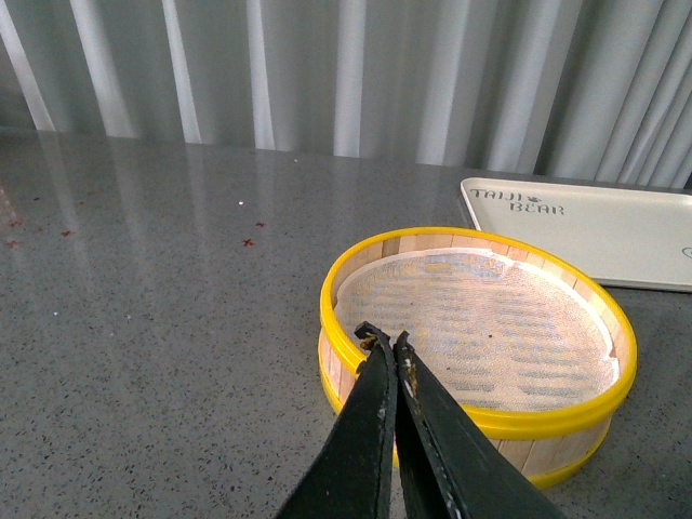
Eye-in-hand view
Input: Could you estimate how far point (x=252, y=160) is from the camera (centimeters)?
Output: 73.1 cm
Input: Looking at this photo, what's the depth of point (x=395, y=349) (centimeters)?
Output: 9.4 cm
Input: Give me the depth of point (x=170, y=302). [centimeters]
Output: 39.7 cm
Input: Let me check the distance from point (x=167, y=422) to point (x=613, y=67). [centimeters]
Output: 74.1 cm
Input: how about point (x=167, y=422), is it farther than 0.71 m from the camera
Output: no
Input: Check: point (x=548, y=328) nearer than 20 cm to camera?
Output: no
